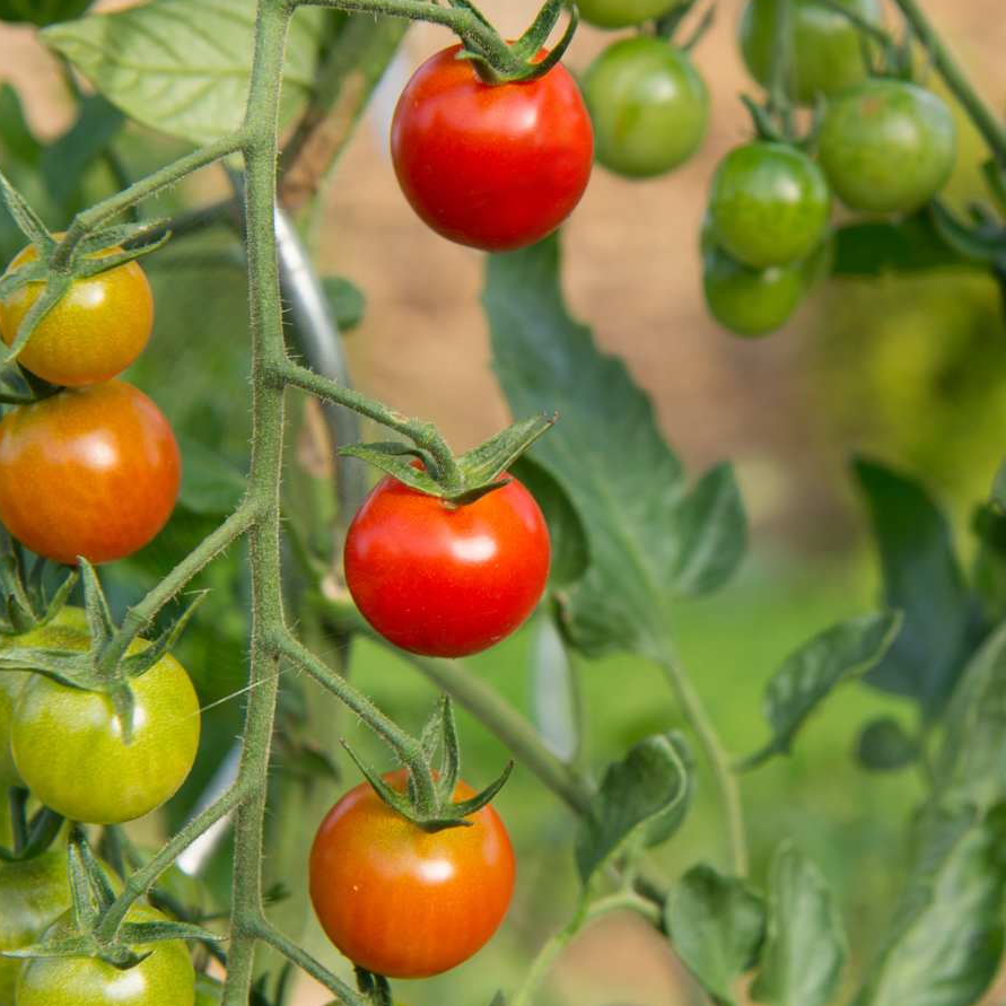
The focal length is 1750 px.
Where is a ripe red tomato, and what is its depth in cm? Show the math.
Position in the image: (408, 883)
Endpoints: (308, 865), (509, 901)
Size in the image = √((509 - 308)² + (901 - 865)²) = 204 px
Physical size ≈ 3.0 cm
Distance = focal length × physical size / size in the image = 1750 × 3.0 / 204 = 25.7 cm
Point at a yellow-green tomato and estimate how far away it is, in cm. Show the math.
Position in the image: (96, 745)
Endpoints: (15, 762), (198, 725)
Size in the image = √((198 - 15)² + (762 - 725)²) = 187 px
Physical size ≈ 2.5 cm
Distance = focal length × physical size / size in the image = 1750 × 2.5 / 187 = 23.4 cm
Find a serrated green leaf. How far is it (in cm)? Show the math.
Position in the image: (185, 61)
Endpoints: (40, 37), (315, 66)
Size in the image = √((315 - 40)² + (66 - 37)²) = 277 px
Physical size ≈ 5.0 cm
Distance = focal length × physical size / size in the image = 1750 × 5.0 / 277 = 31.6 cm
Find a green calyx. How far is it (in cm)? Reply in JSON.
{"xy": [99, 655], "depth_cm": 22.9}
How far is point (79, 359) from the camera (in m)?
0.239
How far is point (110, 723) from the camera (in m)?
0.231
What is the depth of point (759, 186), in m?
0.344
